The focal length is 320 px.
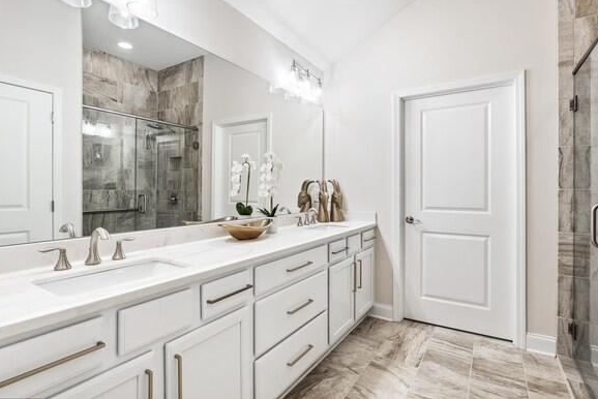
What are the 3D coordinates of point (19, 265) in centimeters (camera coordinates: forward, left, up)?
(122, 104, -25)

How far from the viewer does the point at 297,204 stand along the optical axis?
2804 millimetres

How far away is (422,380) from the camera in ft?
6.26

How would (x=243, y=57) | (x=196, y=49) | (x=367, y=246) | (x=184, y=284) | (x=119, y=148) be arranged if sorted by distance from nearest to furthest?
(x=184, y=284) < (x=119, y=148) < (x=196, y=49) < (x=243, y=57) < (x=367, y=246)

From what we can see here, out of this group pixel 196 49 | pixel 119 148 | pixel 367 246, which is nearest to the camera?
pixel 119 148

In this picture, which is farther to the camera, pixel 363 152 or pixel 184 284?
pixel 363 152

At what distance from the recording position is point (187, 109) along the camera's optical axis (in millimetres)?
1867

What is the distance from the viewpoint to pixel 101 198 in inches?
58.6

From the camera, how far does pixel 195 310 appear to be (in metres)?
1.17

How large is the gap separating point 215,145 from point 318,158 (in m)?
1.22

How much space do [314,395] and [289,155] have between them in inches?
67.7

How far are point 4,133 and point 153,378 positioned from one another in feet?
3.38

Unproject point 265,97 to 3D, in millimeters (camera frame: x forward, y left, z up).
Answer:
(2448, 254, 777)

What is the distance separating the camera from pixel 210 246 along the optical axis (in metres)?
1.75

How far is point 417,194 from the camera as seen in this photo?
272 centimetres

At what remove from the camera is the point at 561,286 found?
2.11m

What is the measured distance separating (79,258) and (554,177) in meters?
2.81

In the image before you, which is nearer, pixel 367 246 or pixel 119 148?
pixel 119 148

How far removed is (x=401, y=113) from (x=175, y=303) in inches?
93.7

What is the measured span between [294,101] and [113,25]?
149cm

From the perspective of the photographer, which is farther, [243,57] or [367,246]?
[367,246]

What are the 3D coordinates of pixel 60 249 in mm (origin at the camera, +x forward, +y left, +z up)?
(1253, 913, -192)

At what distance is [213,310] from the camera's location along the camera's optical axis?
1238mm
